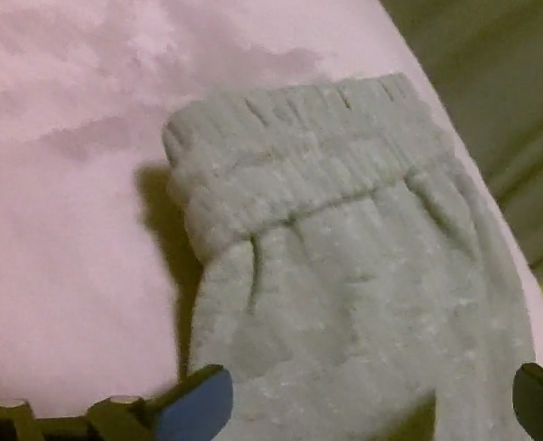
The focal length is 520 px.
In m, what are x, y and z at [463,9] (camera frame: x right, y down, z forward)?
(0.424, -0.497, 1.072)

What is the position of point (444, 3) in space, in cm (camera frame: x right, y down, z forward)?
(38.7, -51.7, 109.8)

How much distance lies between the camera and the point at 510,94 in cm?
103.5

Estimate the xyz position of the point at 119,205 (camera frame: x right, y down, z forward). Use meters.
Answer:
(-0.053, -0.005, 0.175)

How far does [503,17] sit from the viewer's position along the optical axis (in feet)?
3.334

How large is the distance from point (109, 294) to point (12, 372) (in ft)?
0.132

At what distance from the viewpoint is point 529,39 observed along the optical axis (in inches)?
38.95

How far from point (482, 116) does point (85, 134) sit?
3.503 feet

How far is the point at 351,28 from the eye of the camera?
0.434 metres

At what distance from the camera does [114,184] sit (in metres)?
0.177

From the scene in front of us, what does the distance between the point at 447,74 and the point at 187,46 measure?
3.294 feet

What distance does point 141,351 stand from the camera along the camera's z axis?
150mm

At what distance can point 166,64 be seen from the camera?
0.766ft

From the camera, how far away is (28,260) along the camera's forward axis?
14.3 centimetres

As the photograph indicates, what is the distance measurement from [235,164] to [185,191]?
1.9 cm

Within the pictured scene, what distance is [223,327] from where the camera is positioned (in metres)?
0.153
